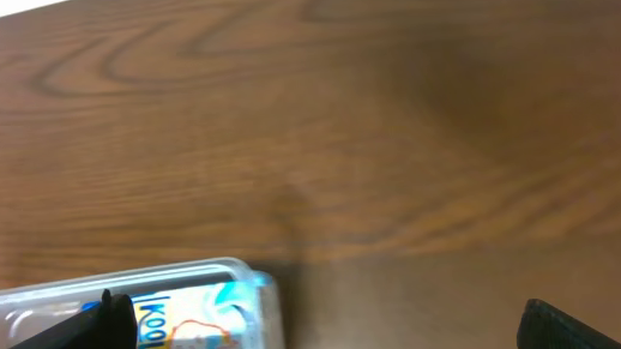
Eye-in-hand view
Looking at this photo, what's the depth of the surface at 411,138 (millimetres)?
approx. 357 mm

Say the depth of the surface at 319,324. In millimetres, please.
approx. 337 mm

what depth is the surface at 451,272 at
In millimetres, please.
approx. 322 mm

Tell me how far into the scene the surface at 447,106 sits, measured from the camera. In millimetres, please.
approx. 357 mm

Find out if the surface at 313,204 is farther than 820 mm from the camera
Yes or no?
no

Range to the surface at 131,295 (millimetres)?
approx. 349 mm

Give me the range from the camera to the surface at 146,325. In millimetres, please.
approx. 338 mm

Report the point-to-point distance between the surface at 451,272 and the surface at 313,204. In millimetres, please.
approx. 135 mm

